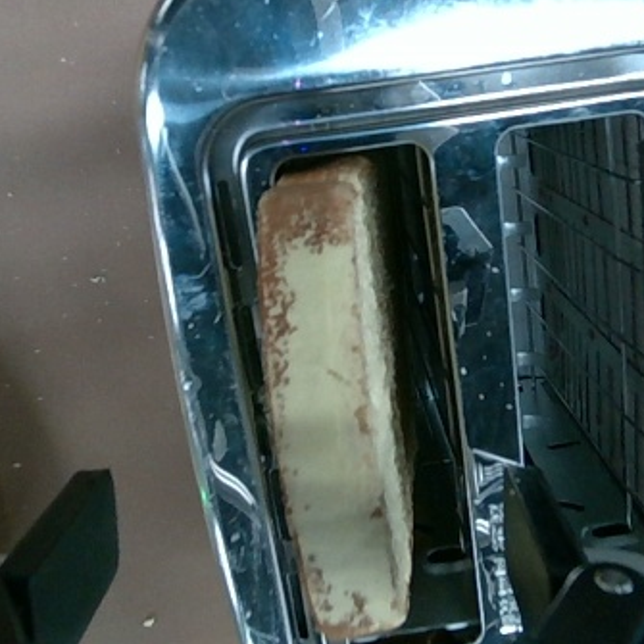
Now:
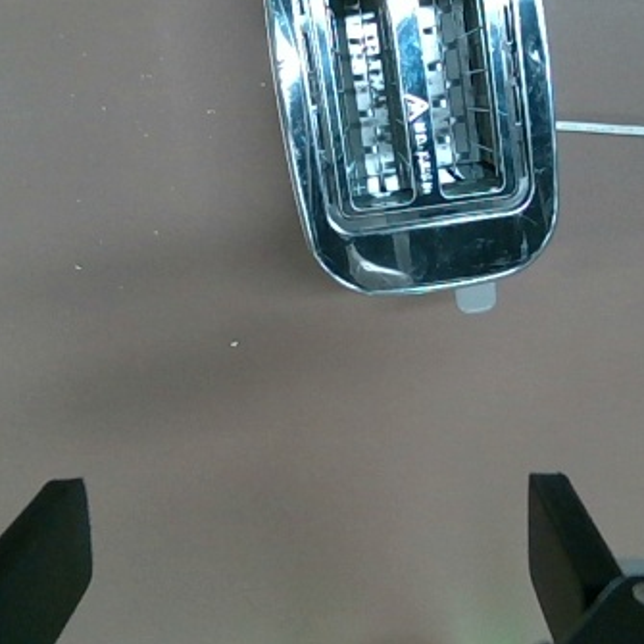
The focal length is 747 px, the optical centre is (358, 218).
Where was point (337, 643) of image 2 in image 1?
out of view
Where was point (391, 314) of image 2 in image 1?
hidden
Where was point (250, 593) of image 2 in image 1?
out of view
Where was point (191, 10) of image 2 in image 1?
[60, 114]
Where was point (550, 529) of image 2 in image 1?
on the gripper
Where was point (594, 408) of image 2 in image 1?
out of view
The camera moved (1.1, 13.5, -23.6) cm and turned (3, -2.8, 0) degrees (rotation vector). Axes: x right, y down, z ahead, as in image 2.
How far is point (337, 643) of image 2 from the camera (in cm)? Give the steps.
Match in image 1: out of view, so can't triangulate
Depth by eye ≈ 67.9 cm
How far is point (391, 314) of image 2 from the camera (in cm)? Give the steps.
Match in image 1: hidden, so can't triangulate
Depth by eye ≈ 63.0 cm
